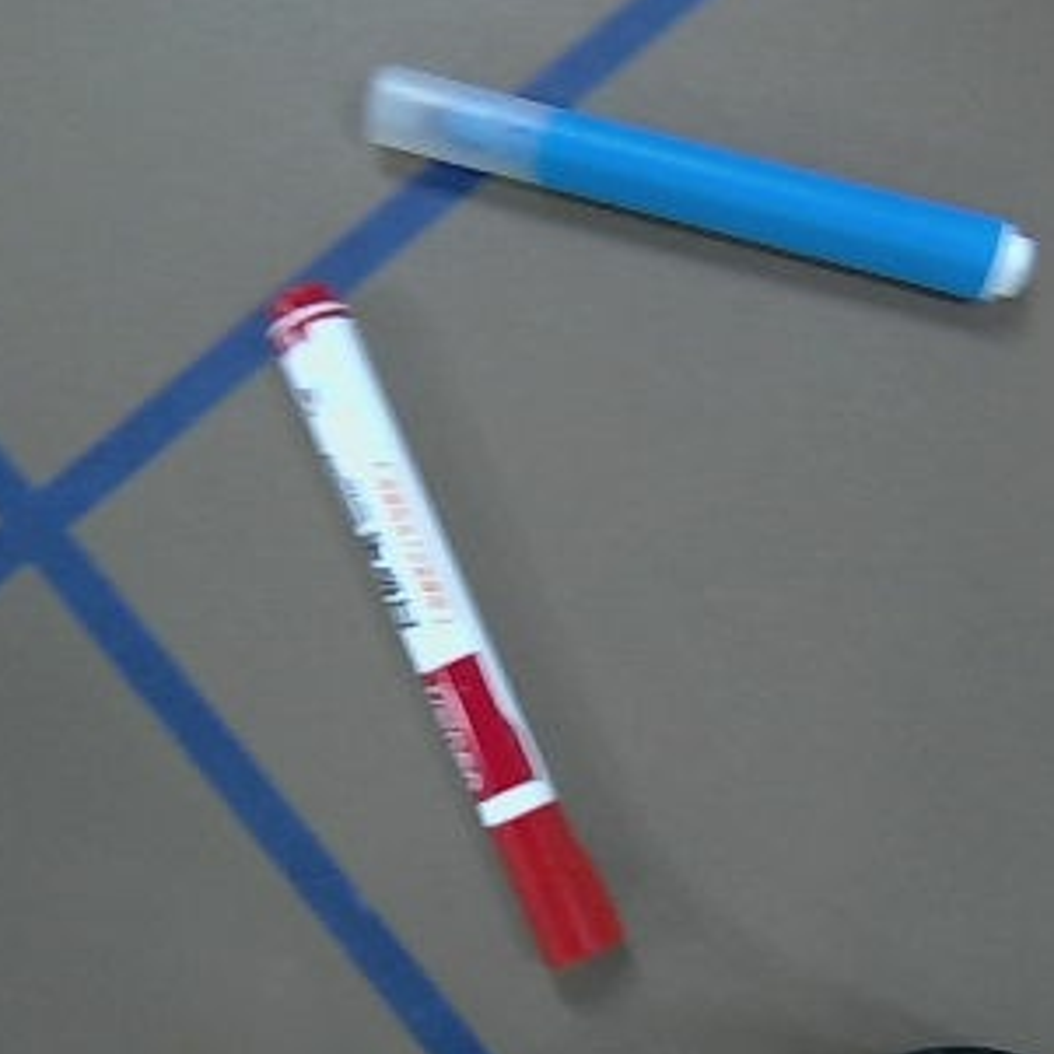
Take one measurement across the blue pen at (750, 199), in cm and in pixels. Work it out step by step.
True size: about 13.5 cm
Edges: (369, 103), (1031, 270)
Size in the image = sqrt((1031 - 369)^2 + (270 - 103)^2) = 683 px
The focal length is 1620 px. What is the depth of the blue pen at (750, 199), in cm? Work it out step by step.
Distance from the camera = focal length * true size / size in the image = 1620 * 13.5 / 683 = 32.0 cm
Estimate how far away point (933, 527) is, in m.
0.33
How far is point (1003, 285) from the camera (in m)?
0.32
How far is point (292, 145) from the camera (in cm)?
33.2
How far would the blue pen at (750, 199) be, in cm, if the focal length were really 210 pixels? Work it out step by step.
Distance from the camera = focal length * true size / size in the image = 210 * 13.5 / 683 = 4.2 cm
